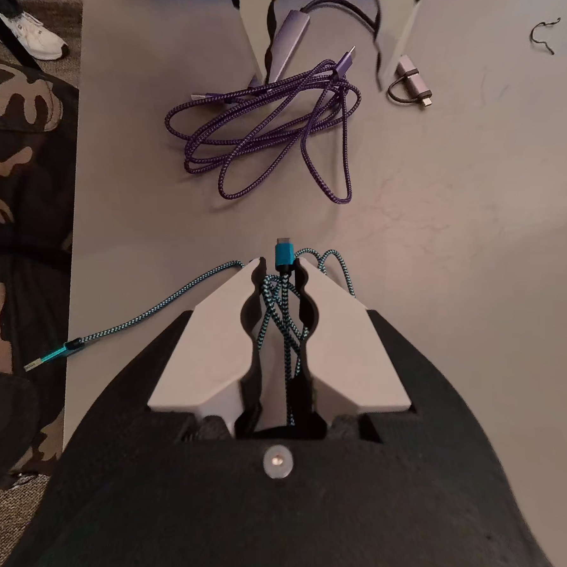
i need the depth for the hub seen at (290, 36)
=> Measured from the camera, the hub seen at (290, 36) is 24.9 centimetres away.
I need to know: is pixel (34, 489) over 28 centimetres from the camera? Reply YES or NO.
=> YES
Please report the distance between the lens and pixel (303, 141).
=> Pixel (303, 141) appears at a camera distance of 20.9 centimetres.
